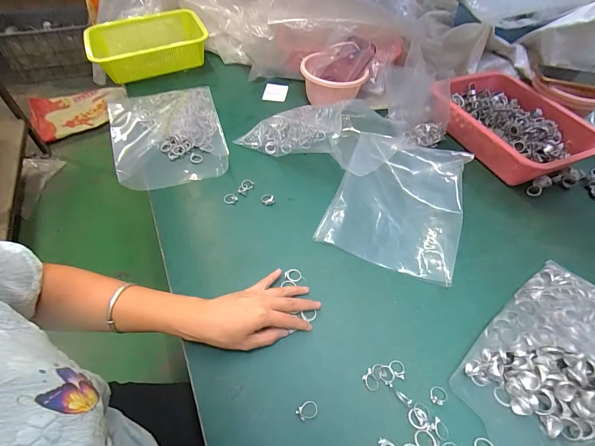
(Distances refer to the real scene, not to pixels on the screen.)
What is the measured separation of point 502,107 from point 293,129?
0.45 meters

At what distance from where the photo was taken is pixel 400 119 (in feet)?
2.46

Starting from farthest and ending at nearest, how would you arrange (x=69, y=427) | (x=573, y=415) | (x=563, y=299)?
(x=563, y=299)
(x=573, y=415)
(x=69, y=427)

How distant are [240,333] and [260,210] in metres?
0.24

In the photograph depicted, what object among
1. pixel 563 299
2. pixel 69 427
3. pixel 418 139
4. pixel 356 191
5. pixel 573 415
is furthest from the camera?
pixel 418 139

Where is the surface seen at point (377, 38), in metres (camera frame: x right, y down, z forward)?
(0.180, -0.417, 0.726)

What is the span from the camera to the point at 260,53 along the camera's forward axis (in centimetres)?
77.0

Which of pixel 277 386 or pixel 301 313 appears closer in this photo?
pixel 277 386

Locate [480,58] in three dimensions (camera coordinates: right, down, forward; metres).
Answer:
(0.411, -0.370, 0.722)

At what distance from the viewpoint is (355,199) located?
1.805 feet

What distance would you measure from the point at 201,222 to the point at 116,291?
17.8 centimetres

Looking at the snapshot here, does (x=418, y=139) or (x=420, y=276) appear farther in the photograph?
(x=418, y=139)

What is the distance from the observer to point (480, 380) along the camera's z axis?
15.39 inches

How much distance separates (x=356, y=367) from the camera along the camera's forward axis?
0.40 metres

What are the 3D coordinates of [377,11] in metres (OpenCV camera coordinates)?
(0.207, -0.546, 0.831)

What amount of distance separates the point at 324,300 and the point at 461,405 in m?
0.20

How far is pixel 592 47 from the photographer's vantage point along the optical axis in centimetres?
71.3

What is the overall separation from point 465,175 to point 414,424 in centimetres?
45.0

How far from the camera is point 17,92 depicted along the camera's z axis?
83.81 inches

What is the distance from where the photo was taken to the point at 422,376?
39.2 cm

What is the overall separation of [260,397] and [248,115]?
0.59 m

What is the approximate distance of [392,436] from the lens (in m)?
0.35
